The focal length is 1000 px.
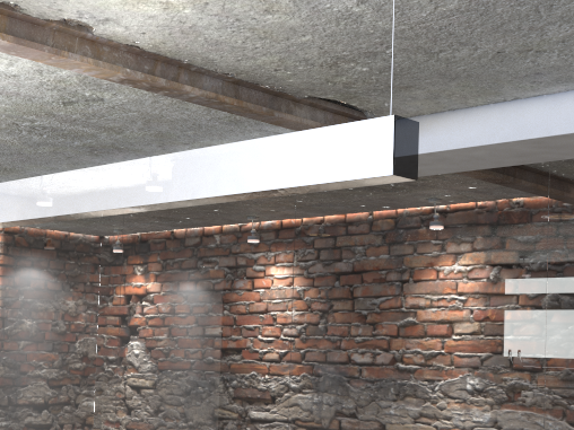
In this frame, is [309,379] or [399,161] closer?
[399,161]

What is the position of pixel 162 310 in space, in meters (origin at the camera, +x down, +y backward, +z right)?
(0.57, -5.91, -0.74)

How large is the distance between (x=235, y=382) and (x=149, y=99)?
229 centimetres

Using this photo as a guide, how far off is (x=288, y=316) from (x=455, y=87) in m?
2.25

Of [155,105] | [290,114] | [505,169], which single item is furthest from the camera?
[505,169]

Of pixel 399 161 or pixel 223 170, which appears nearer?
pixel 399 161

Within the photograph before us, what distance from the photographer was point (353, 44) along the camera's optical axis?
2.81 m

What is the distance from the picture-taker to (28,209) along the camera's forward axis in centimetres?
271

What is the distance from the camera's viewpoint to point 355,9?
253cm

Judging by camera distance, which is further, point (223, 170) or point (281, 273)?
point (281, 273)

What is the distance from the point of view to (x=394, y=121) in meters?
1.86

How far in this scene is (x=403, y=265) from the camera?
185 inches

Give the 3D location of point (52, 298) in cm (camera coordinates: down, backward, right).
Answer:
(56, -673, -156)

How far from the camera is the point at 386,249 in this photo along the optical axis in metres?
4.77

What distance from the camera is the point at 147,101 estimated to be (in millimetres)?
3542

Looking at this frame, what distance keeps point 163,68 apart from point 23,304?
4336 millimetres

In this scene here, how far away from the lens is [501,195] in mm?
4365

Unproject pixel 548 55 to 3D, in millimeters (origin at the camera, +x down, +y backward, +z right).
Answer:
(-446, -2835, 735)

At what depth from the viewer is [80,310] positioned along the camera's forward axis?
21.3 feet

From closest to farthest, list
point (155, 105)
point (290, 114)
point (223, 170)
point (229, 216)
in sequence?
point (223, 170) < point (290, 114) < point (155, 105) < point (229, 216)

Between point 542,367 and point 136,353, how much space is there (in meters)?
2.77

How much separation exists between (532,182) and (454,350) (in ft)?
2.69

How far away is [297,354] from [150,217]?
4.89ft
